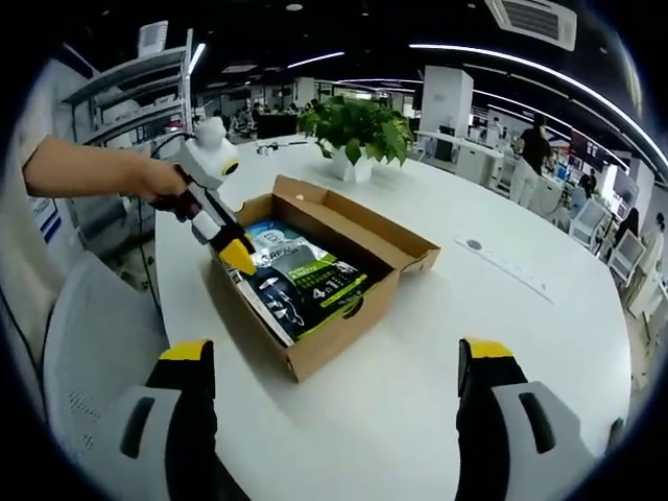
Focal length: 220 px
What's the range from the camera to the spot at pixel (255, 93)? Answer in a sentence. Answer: It's 201.9 inches away.
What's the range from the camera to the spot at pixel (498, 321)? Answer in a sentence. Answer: It's 10.7 inches away.
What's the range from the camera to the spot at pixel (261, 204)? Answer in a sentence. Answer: It's 15.9 inches away.
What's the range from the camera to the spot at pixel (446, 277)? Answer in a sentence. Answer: It's 14.2 inches away.
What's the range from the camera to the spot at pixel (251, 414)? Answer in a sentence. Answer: It's 6.9 inches away.
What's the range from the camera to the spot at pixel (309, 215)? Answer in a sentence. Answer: It's 13.5 inches away.
